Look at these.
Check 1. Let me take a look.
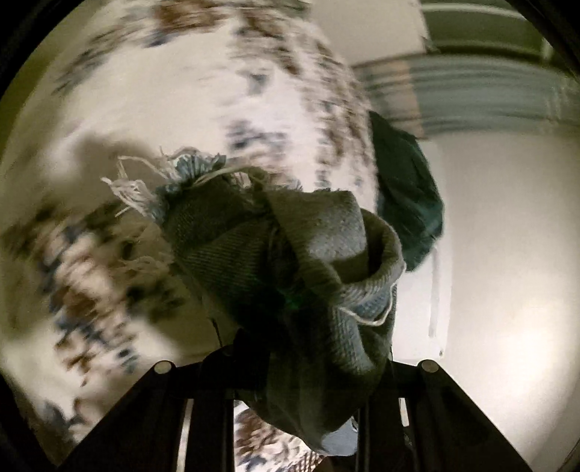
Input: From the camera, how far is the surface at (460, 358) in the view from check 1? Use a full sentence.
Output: Seen from the camera, the surface at (460, 358) in the view from check 1 lies at a depth of 1256 mm.
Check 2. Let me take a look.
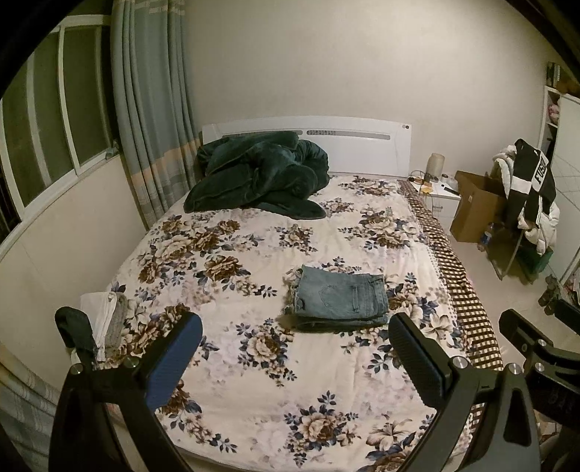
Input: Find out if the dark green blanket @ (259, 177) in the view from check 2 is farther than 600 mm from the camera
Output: Yes
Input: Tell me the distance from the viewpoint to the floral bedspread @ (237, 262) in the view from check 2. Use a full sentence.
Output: The floral bedspread @ (237, 262) in the view from check 2 is at a depth of 977 mm.
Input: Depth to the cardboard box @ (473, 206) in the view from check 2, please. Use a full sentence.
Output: From where the picture was taken, the cardboard box @ (473, 206) in the view from check 2 is about 1495 mm away.
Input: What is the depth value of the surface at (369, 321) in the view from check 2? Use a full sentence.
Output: The scene depth at the surface at (369, 321) in the view from check 2 is 666 mm.
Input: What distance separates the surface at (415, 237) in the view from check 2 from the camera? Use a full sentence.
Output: From the lens, the surface at (415, 237) in the view from check 2 is about 1105 mm away.
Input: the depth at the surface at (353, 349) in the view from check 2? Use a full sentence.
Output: The surface at (353, 349) in the view from check 2 has a depth from the camera of 645 mm.
